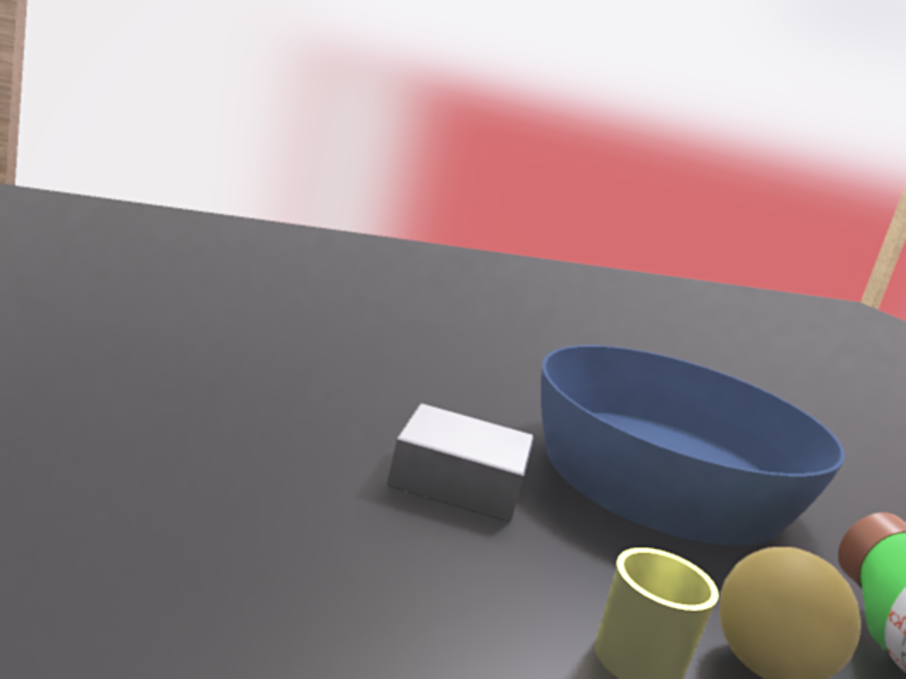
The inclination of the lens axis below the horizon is 17 deg.
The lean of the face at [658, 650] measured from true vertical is 2 deg.
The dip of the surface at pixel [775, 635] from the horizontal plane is 83 deg.
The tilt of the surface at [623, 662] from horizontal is 88 deg.
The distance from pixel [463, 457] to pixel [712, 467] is 4 in.
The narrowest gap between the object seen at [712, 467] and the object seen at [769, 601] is 2 in.
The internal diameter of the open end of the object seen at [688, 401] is 5 in.
